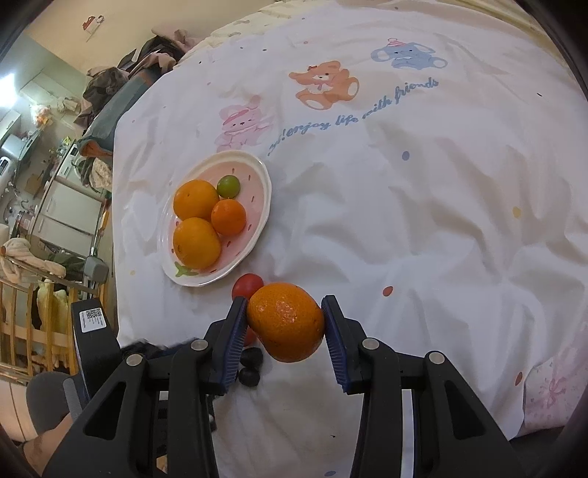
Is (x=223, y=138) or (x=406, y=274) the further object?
(x=223, y=138)

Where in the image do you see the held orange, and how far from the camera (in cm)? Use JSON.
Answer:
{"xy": [286, 322], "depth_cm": 9.6}

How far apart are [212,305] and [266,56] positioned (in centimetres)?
53.7

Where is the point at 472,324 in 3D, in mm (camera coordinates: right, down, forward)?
(141, 60, 118)

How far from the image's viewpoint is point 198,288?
26.7 cm

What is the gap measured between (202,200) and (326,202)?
15.4 centimetres

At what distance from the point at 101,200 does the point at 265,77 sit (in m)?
2.714

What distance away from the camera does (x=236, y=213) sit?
0.255 metres

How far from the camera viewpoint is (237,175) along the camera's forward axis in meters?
0.307

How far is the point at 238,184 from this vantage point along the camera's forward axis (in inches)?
11.48

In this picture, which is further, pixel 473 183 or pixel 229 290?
pixel 229 290

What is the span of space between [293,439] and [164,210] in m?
0.351

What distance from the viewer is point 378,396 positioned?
50mm

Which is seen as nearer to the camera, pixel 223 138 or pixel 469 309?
pixel 469 309

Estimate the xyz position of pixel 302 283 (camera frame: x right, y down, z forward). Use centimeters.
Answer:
(1.6, 3.6, 20.7)

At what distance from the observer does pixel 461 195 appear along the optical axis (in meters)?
0.154

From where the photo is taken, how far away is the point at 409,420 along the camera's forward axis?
11.4 centimetres

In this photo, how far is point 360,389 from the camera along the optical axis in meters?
0.063

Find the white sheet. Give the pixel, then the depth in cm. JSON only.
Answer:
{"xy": [423, 239], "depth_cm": 17.3}
